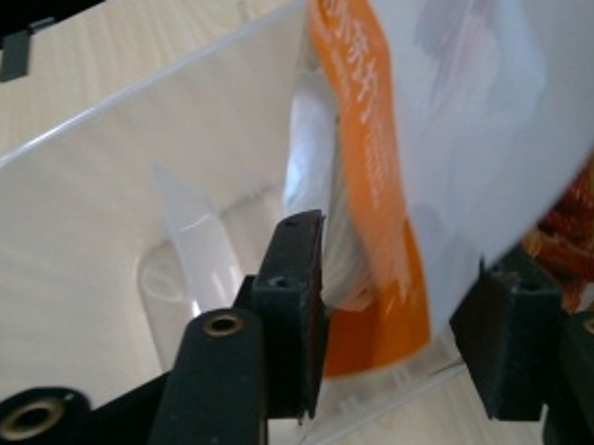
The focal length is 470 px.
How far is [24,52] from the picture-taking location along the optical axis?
362 millimetres

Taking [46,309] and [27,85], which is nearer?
[46,309]

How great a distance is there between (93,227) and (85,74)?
0.155 metres

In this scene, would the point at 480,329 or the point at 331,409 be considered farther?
the point at 331,409

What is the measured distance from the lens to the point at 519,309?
0.232 feet

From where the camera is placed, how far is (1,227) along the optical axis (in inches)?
7.59

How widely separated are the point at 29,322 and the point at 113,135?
8.0 centimetres

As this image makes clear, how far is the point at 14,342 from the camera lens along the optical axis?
175 millimetres

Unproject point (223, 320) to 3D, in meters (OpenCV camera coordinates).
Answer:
(-0.011, 0.015, 0.072)

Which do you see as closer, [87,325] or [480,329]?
[480,329]

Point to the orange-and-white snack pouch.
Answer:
[443,117]

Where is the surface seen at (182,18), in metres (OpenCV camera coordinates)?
(-0.080, -0.145, 0.337)

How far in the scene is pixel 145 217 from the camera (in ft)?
0.823

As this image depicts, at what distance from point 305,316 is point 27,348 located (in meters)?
0.147

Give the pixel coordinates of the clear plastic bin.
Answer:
[76,171]

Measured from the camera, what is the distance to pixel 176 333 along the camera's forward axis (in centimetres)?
24.7

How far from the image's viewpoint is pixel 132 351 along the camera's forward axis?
0.243 metres

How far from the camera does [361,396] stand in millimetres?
211
